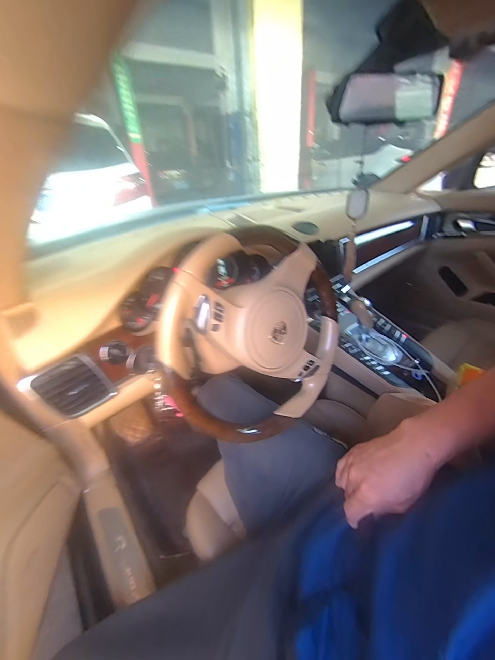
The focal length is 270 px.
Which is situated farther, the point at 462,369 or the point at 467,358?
the point at 467,358

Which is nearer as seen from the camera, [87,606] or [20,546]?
[20,546]

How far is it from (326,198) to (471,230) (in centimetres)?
58.1

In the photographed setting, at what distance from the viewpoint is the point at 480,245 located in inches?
42.46

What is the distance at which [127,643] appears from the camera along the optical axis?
371mm

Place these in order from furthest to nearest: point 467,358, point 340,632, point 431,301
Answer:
point 431,301 > point 467,358 > point 340,632

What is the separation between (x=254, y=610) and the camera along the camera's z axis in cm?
37.4

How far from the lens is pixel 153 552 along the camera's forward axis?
0.66 m

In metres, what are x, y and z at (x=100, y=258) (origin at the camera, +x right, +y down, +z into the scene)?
(-0.327, -0.159, 0.612)

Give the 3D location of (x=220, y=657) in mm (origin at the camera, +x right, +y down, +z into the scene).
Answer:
(-34, 415, 348)

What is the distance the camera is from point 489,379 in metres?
0.34

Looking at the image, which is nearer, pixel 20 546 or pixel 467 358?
pixel 20 546

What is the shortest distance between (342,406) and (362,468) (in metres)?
0.40

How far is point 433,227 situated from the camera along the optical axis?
1181 mm

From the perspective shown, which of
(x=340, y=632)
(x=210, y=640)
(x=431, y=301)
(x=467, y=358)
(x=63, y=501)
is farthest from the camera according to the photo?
(x=431, y=301)

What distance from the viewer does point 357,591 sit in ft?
1.07

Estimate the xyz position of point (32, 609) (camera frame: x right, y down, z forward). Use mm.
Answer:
(-366, 476, 468)

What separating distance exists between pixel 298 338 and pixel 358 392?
387mm

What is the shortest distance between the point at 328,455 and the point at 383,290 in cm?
112.0

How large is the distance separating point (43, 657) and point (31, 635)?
17.18 inches

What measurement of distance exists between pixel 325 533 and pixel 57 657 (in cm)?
41.2

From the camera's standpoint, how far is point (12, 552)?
0.47m

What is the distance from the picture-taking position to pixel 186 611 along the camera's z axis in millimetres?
392
